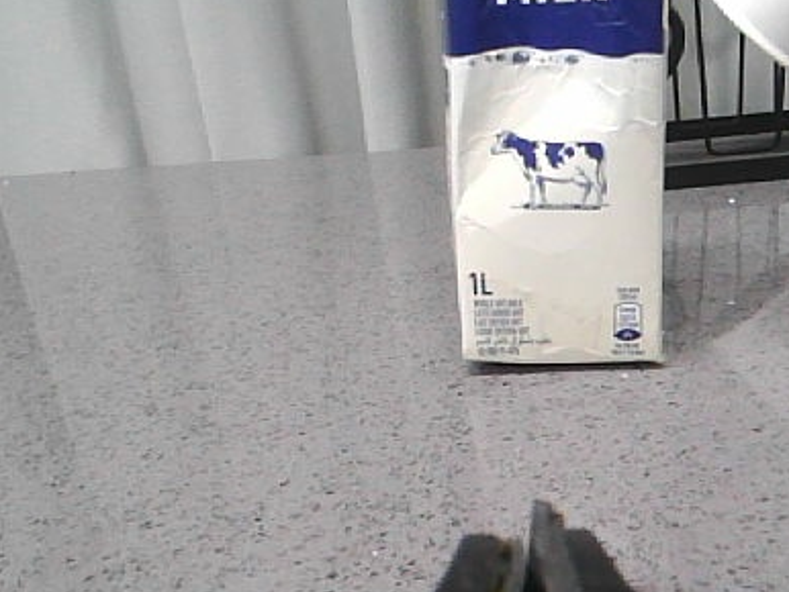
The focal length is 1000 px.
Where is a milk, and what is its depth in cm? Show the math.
Position in the image: (552, 3)
Opposite edges: (448, 142), (661, 142)
Apparent size = 661 - 448 = 213 px
Physical size ~ 7.0 cm
Distance from the camera = focal length * physical size / apparent size = 1000 * 7.0 / 213 = 32.9 cm
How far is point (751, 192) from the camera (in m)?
0.574
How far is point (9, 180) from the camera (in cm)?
76.2
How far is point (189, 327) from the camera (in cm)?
44.2
